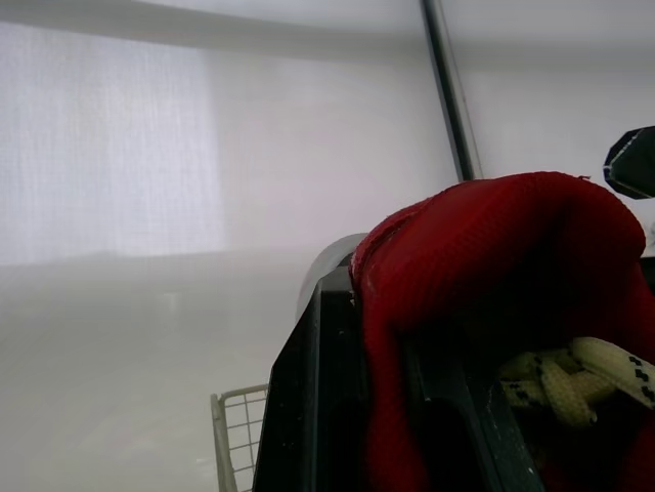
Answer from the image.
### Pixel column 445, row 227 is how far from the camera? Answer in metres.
0.067 metres

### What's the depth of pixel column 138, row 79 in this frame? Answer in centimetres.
68.7 centimetres

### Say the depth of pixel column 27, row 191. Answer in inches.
23.2 inches

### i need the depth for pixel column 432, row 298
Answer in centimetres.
6.3 centimetres

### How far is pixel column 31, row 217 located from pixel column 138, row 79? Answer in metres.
0.285 metres

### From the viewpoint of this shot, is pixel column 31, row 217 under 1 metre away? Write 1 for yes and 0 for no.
1

